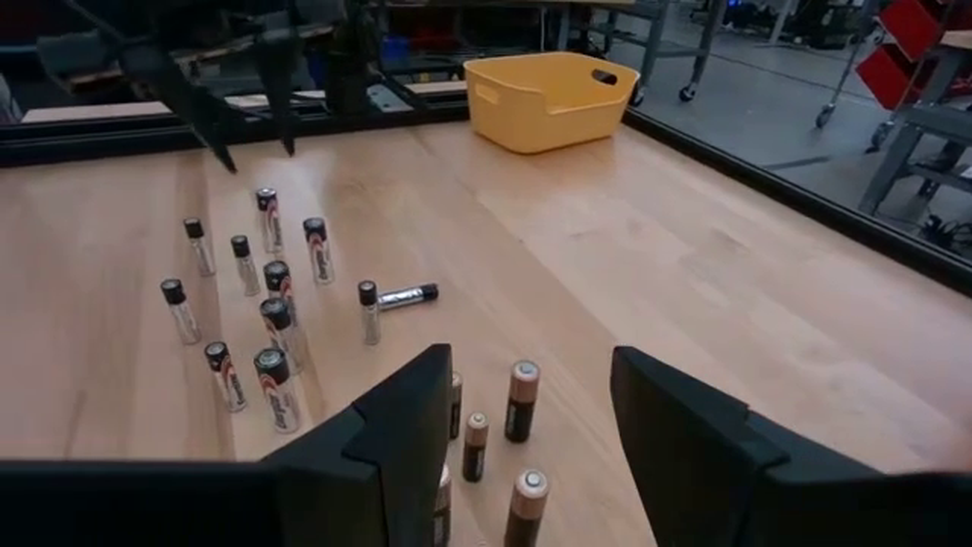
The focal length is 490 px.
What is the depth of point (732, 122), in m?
3.486
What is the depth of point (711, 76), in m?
4.491
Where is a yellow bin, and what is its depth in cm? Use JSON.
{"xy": [544, 98], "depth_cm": 53.0}
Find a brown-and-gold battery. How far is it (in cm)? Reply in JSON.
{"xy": [532, 488], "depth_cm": 18.6}
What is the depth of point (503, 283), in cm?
37.3
